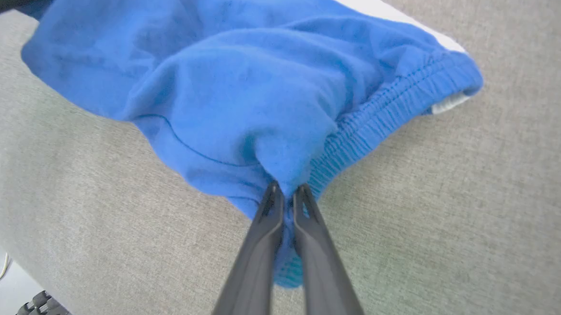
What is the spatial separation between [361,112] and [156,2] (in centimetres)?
14.3

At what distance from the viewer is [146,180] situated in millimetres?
170

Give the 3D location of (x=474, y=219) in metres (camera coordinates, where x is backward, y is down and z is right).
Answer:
(-0.119, 0.033, 0.102)

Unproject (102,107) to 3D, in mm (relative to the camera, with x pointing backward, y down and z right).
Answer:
(-134, -28, -100)

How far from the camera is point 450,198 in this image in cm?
12.3

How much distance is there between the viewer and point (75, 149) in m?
0.194

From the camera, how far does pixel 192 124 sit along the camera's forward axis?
109 millimetres

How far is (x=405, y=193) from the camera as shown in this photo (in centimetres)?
12.9

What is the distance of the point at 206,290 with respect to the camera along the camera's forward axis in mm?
148

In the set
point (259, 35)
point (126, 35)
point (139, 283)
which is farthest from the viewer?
point (139, 283)

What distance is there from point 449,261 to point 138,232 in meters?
0.193

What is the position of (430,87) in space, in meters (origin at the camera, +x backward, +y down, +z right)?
(-0.105, -0.032, 0.069)

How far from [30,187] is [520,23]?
39.9 cm

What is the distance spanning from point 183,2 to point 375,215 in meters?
0.179

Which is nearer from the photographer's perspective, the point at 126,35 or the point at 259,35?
the point at 259,35

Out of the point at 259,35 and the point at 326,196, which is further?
the point at 326,196

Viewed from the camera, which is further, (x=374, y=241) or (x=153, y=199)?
(x=153, y=199)

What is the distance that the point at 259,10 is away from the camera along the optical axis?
148 millimetres

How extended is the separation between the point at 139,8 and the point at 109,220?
0.147 metres

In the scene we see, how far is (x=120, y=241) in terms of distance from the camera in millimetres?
171

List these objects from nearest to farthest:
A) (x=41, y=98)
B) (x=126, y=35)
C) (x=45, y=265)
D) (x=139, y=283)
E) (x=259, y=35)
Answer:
(x=259, y=35) → (x=126, y=35) → (x=139, y=283) → (x=45, y=265) → (x=41, y=98)

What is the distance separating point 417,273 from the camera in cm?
12.0

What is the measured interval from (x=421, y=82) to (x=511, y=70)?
0.271 ft
